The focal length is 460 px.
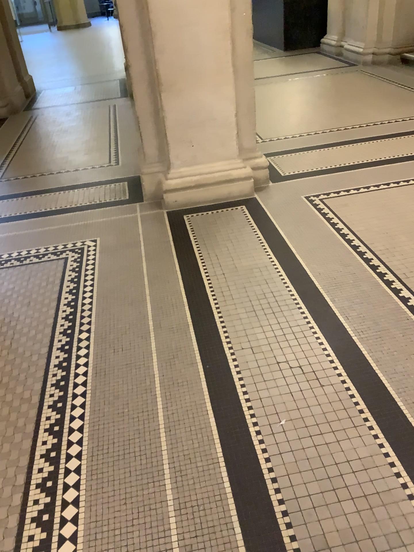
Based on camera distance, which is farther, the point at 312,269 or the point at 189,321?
the point at 312,269

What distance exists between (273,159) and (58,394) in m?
2.95

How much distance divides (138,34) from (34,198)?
1.65 m

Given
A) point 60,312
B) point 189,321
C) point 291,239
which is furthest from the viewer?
point 291,239

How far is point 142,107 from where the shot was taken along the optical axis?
3473mm

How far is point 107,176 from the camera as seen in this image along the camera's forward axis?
425 centimetres

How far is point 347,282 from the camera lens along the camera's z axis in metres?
2.51

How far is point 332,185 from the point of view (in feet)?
11.9

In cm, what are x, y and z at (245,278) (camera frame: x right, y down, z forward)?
(23, 5, 265)

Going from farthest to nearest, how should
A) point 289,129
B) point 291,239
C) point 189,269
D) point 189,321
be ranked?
point 289,129 → point 291,239 → point 189,269 → point 189,321

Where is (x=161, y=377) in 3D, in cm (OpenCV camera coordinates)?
(-20, 48, 206)

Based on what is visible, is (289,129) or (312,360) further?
(289,129)

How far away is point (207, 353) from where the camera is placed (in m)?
2.15

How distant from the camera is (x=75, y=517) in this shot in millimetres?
1538

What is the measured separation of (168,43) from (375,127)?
2.55m

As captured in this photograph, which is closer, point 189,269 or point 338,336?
point 338,336

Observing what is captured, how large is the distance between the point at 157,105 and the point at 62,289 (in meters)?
1.54

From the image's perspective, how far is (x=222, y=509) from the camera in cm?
151

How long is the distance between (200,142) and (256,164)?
50cm

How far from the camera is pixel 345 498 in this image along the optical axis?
151cm

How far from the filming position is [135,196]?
380 cm

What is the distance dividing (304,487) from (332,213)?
209 cm

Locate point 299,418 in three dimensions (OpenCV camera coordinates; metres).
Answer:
(0.36, 0.58, 1.79)
